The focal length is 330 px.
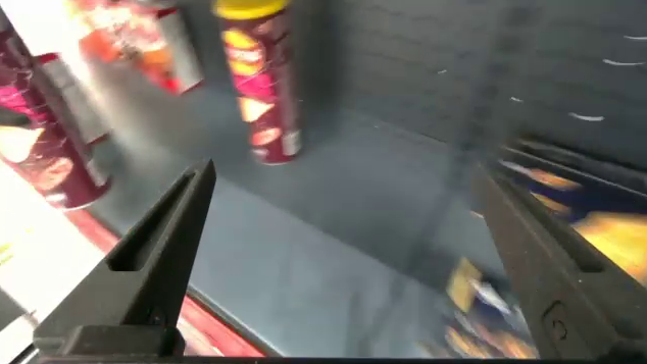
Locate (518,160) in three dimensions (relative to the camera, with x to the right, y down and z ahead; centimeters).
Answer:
(19.7, -2.2, 33.6)

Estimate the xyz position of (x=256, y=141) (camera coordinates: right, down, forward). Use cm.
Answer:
(-8.8, -5.4, 43.9)

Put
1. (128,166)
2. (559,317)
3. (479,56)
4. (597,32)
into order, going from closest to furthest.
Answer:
(559,317) → (597,32) → (479,56) → (128,166)

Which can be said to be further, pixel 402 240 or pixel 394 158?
pixel 394 158

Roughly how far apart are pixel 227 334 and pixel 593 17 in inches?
16.32

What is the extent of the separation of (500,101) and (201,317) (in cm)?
37.4

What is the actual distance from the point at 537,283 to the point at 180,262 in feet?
0.31

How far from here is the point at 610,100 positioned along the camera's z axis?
0.932 ft

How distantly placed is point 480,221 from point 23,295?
1.966 feet

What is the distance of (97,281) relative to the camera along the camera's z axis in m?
0.07

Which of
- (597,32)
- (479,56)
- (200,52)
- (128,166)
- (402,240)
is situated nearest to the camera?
(597,32)

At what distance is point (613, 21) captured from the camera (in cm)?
25.0

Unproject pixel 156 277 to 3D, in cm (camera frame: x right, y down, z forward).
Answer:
(-3.8, 2.2, 7.7)

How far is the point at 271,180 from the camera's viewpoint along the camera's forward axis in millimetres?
441

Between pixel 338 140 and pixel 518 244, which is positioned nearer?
pixel 518 244

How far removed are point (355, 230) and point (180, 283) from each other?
0.31 metres

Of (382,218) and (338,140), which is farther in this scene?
(338,140)

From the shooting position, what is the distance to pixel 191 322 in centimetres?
34.9

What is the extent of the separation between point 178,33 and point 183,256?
0.54 metres

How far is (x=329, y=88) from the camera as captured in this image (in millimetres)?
458

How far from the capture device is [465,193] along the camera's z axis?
0.42 meters

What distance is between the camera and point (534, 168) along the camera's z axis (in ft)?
1.07

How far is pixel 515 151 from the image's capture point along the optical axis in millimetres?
337
